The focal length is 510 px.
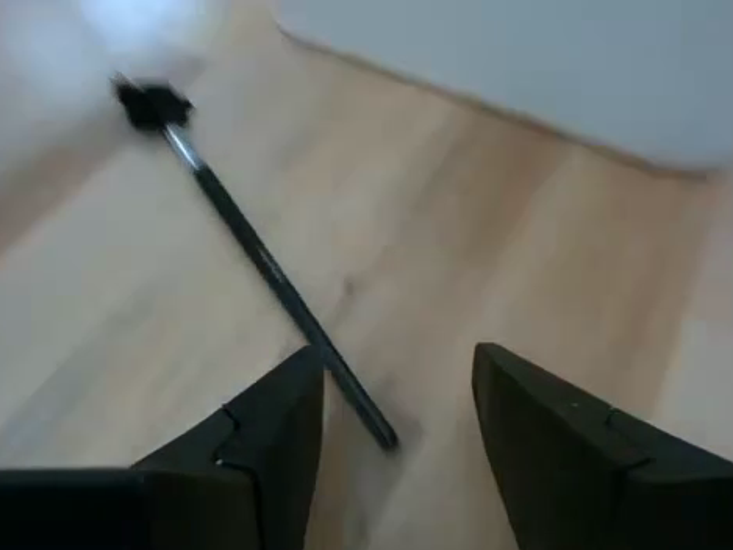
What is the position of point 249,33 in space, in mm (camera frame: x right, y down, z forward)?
(-48, -99, 206)

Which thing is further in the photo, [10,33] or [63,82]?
[10,33]

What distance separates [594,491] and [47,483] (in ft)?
0.194

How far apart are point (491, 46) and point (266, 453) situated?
0.573ft

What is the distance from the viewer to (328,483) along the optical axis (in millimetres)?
111

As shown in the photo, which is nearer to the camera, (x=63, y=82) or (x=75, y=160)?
(x=75, y=160)

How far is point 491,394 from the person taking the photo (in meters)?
0.094

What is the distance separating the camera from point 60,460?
0.115 metres

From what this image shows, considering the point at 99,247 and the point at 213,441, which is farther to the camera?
the point at 99,247

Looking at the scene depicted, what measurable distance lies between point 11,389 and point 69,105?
0.366 ft

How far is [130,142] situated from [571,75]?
154mm

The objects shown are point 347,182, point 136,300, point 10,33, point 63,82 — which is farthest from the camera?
point 10,33

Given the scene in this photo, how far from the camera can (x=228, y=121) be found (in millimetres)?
177

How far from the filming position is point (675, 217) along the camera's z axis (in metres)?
0.148

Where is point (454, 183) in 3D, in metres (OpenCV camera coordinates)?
(0.027, -0.028, 0.158)

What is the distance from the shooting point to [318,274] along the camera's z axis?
14.1 centimetres

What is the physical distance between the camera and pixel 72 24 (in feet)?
0.705

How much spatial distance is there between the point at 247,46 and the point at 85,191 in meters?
0.087

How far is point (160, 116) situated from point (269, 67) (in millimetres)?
47

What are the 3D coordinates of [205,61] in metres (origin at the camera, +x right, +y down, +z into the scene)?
(-0.063, -0.083, 0.197)

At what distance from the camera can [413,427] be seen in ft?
0.384

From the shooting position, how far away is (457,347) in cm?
12.8

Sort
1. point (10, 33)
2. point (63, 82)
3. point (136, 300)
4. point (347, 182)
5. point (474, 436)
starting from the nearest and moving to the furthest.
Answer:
point (474, 436), point (136, 300), point (347, 182), point (63, 82), point (10, 33)
